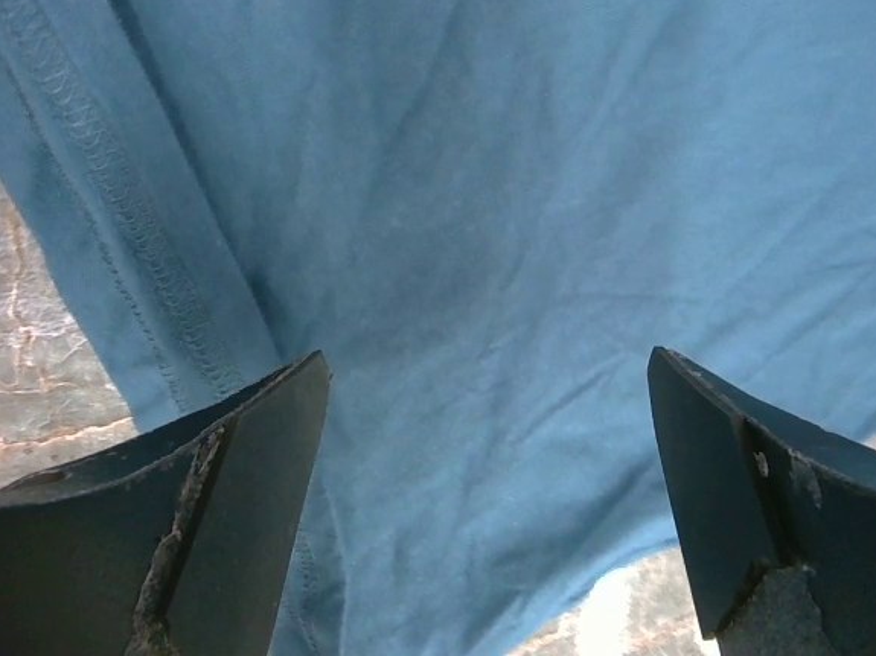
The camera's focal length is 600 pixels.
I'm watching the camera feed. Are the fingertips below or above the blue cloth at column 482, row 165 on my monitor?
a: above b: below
b
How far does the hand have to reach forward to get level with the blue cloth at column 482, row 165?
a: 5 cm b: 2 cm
a
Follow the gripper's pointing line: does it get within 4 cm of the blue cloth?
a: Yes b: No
a
